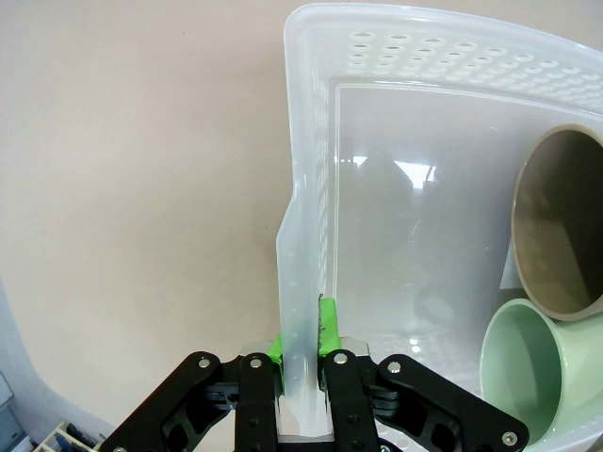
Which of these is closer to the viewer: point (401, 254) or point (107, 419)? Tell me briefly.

I'd say point (401, 254).

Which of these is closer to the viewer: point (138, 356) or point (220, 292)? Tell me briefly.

I'd say point (220, 292).

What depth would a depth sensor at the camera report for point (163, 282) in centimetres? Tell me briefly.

Its depth is about 26.4 centimeters.

